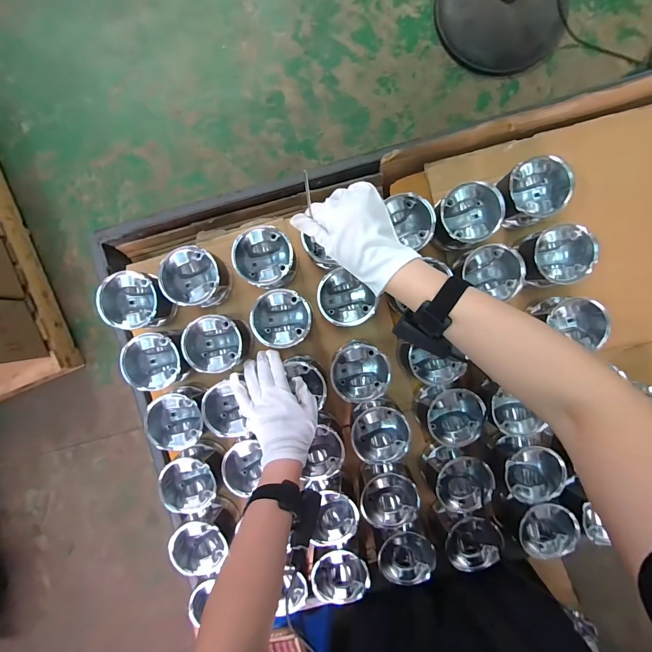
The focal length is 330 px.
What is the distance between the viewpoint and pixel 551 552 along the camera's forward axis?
51.2cm

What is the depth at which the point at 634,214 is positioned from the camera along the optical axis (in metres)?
0.587

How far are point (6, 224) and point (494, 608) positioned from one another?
69.11 inches

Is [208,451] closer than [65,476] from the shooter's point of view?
Yes

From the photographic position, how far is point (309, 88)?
1.227m

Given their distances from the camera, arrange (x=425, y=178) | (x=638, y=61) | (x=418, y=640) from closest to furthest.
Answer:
(x=418, y=640), (x=425, y=178), (x=638, y=61)

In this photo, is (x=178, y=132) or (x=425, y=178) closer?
(x=425, y=178)

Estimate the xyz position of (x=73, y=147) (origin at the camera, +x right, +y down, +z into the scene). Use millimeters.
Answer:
(-986, -698, 1270)

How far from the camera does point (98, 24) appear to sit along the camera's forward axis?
120.6cm

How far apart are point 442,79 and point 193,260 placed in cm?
122.8

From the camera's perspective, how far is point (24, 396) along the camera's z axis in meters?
1.267

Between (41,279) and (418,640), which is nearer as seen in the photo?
(418,640)

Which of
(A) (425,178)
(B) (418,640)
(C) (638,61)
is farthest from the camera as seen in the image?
(C) (638,61)

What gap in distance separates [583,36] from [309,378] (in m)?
1.547

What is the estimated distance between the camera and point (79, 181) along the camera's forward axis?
1.263 meters

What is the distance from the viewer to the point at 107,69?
4.064 feet

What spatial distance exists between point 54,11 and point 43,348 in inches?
48.36

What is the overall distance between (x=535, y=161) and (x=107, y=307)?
2.304 feet

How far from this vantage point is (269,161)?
4.032 ft

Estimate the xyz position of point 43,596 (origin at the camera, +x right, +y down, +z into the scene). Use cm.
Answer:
(-112.9, 107.9, 129.8)

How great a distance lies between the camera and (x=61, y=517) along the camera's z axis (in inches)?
50.66

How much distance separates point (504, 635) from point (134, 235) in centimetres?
83.0

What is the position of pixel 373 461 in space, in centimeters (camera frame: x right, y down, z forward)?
(7.6, 21.4, 51.3)
